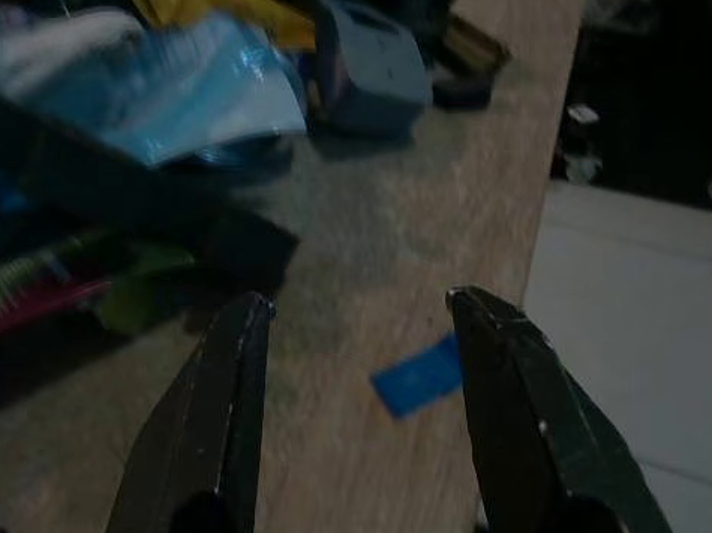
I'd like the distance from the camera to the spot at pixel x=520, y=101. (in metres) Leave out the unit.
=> 0.327
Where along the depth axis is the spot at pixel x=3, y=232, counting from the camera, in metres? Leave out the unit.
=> 0.168
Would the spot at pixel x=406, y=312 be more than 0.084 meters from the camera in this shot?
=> Yes
